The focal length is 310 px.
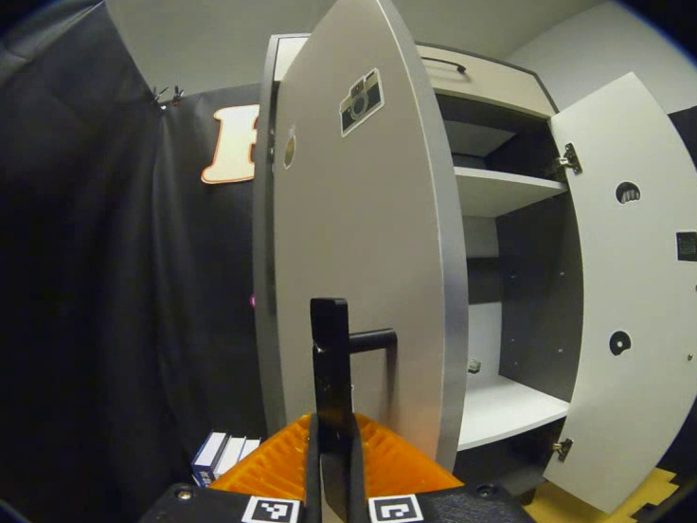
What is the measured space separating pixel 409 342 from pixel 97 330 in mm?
373

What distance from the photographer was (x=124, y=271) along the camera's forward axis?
0.319m

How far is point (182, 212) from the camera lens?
36.2cm

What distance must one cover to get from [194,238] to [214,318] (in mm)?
123

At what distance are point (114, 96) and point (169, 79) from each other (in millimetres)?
159

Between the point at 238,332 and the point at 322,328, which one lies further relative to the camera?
the point at 238,332

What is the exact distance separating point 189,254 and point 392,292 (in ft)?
1.059

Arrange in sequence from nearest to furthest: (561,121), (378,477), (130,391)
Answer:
1. (378,477)
2. (561,121)
3. (130,391)

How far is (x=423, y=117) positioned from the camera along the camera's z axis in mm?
112

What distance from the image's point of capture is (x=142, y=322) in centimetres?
32.7

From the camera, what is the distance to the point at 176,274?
1.162 ft

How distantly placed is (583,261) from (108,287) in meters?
0.528

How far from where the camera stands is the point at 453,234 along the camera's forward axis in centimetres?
11.0

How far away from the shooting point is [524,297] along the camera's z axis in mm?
302

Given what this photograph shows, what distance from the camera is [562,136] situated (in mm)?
213

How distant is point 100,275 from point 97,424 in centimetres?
22.4

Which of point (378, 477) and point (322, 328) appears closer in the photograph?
point (378, 477)

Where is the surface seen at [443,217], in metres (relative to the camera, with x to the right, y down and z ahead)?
(0.036, -0.019, 0.109)

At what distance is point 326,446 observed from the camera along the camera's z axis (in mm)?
104

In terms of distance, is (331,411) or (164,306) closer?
(331,411)

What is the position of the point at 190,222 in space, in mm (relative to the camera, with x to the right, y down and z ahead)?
(-209, -63, 363)

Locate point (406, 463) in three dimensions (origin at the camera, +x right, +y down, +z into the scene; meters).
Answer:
(0.022, 0.081, 0.084)

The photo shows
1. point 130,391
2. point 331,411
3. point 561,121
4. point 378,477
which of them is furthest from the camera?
point 130,391
